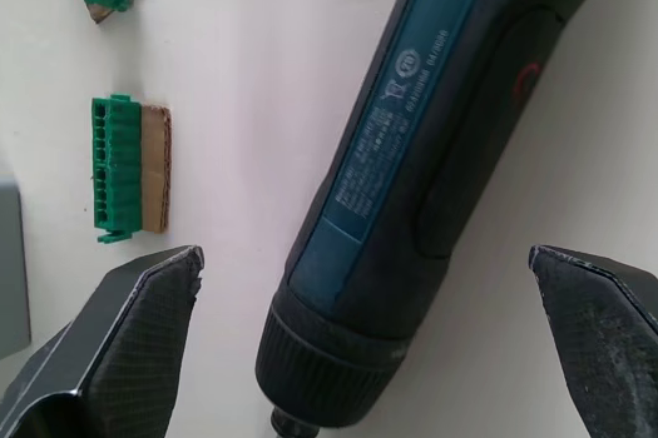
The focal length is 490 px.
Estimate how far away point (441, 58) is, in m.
0.100
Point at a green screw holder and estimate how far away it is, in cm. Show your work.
Pixel: (115, 115)
Edges: (116, 95), (118, 240)
Size in the image = √((118 − 116)² + (240 − 95)²) = 145 px
Real size ≈ 5.0 cm
Depth = focal length × real size / size in the image = 490 × 5.0 / 145 = 16.9 cm
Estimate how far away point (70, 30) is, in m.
0.173
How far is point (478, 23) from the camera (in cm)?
9.7
